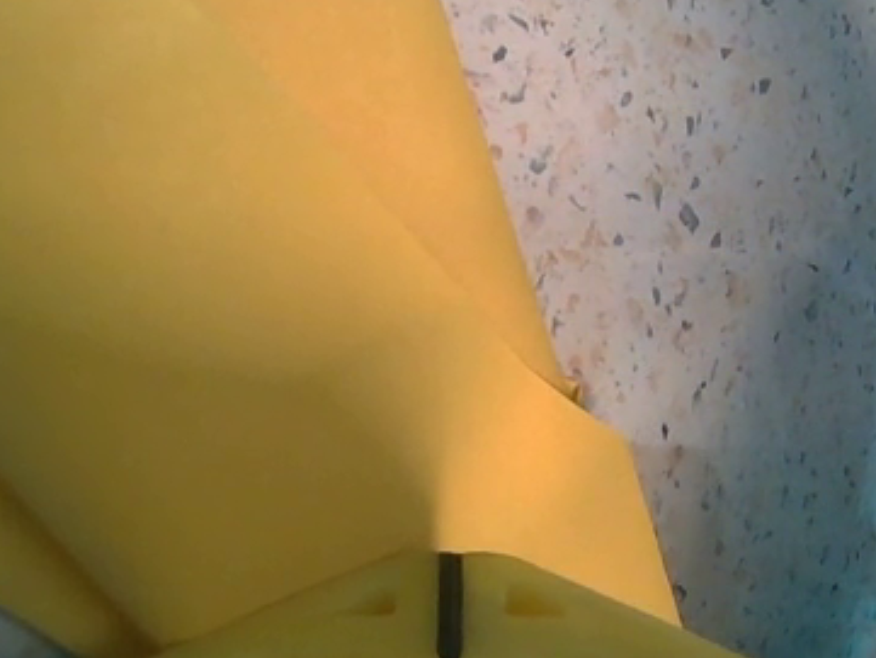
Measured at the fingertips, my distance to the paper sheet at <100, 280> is 1.9 inches.
